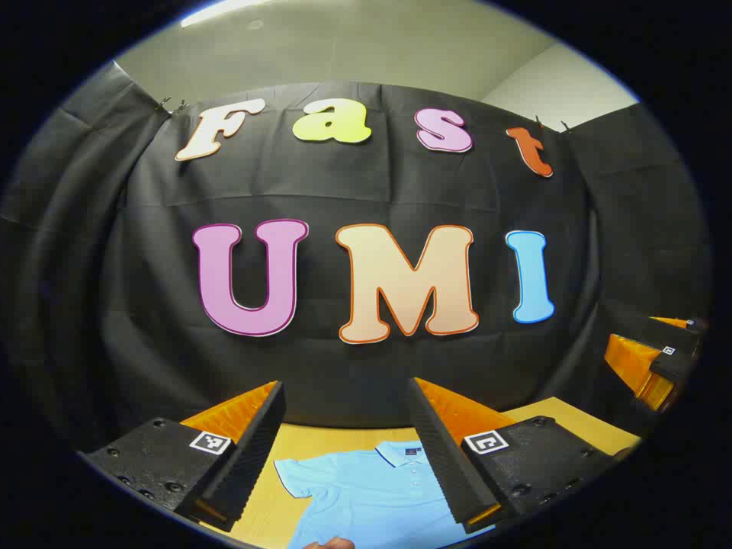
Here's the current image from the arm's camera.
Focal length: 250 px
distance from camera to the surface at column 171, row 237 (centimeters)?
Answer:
52.9 centimeters
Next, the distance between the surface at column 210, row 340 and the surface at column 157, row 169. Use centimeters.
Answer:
77.2 centimeters
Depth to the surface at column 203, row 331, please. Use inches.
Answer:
19.7 inches
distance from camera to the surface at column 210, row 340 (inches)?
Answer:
19.7 inches
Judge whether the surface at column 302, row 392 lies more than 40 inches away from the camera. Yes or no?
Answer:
no
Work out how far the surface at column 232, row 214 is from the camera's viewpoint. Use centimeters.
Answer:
55.3 centimeters
